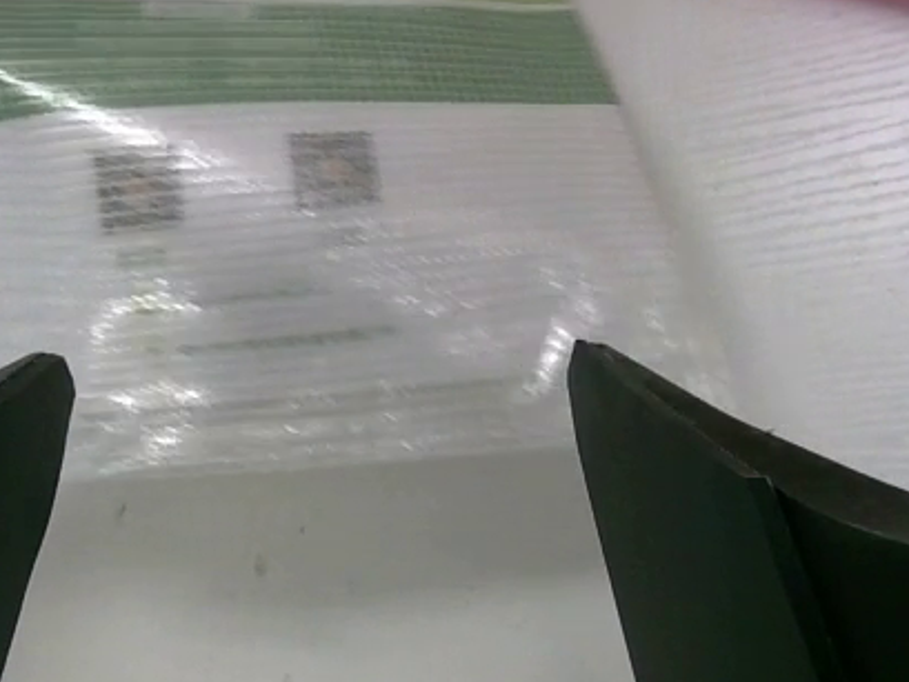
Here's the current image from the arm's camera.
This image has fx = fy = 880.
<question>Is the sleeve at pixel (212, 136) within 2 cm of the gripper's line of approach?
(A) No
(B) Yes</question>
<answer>(A) No</answer>
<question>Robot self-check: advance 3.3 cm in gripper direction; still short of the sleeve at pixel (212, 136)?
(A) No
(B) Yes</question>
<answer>(B) Yes</answer>
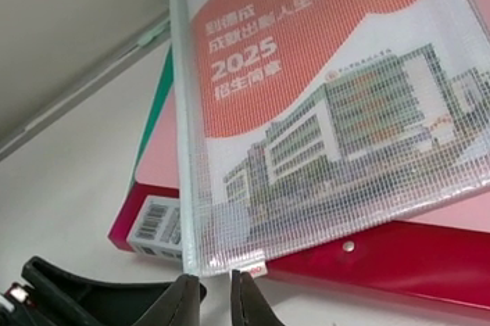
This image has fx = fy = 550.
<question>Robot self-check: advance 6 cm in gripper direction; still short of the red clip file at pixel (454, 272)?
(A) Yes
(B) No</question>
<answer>(A) Yes</answer>
